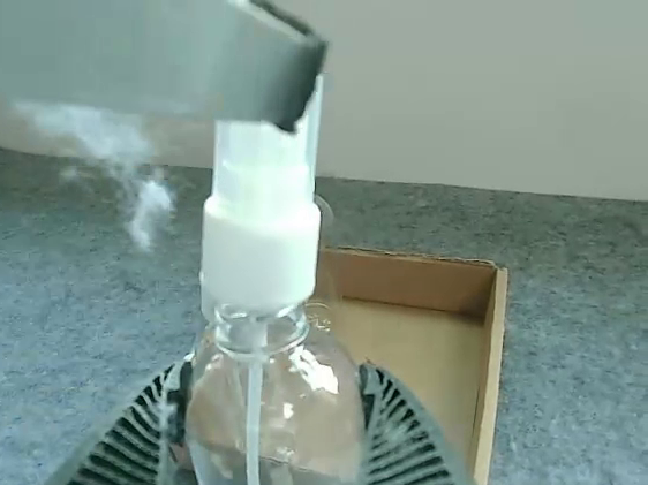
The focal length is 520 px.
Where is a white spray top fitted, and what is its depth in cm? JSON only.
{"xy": [262, 213], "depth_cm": 9.4}
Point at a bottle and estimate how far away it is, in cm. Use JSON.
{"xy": [277, 434], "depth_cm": 11.0}
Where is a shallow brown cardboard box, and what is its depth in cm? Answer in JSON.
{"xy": [423, 317], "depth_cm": 33.5}
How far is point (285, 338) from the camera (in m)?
0.11
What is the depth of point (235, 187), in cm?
9.4
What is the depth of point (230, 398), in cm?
11.1
